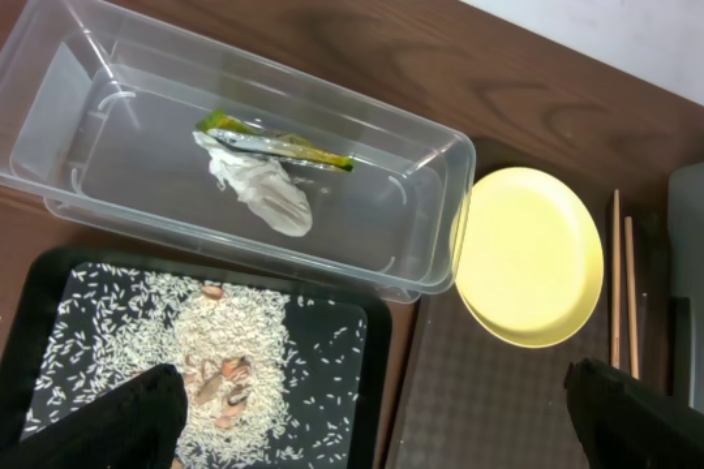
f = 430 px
how far is the yellow plate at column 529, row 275 away from the gripper tips
[cm] approximately 39.4 centimetres
For alignment with the black tray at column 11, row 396, would you move the gripper left or right? left
tcp to the black tray along the approach axis, how far
[cm] approximately 14.6 centimetres
Along the gripper's own up/down axis, how far is the black tray from the gripper's pointing line? [cm] 16.3 centimetres down
